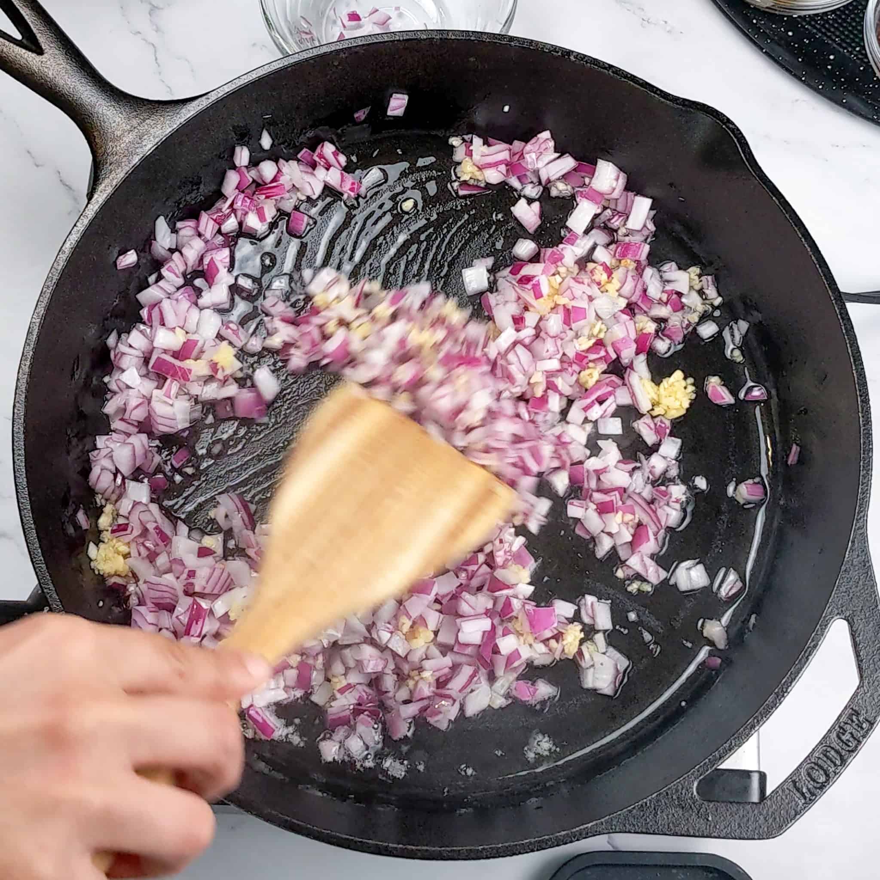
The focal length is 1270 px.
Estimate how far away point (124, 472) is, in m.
0.469
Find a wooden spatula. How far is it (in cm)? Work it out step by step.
Location: (361, 519)
Endpoints: (229, 646), (443, 443)
Apparent size = √((443 − 229)² + (646 − 443)²) = 295 px
Real size ≈ 10.0 cm
Depth = focal length × real size / apparent size = 1270 × 10.0 / 295 = 43.1 cm
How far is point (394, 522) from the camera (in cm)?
42.5
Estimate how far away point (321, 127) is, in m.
0.490
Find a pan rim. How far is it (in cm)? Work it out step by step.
Location: (438, 37)
Endpoints: (32, 320), (869, 444)
Apparent size = √((869 − 32)² + (444 − 320)²) = 846 px
Real size ≈ 29.1 cm
Depth = focal length × real size / apparent size = 1270 × 29.1 / 846 = 43.7 cm
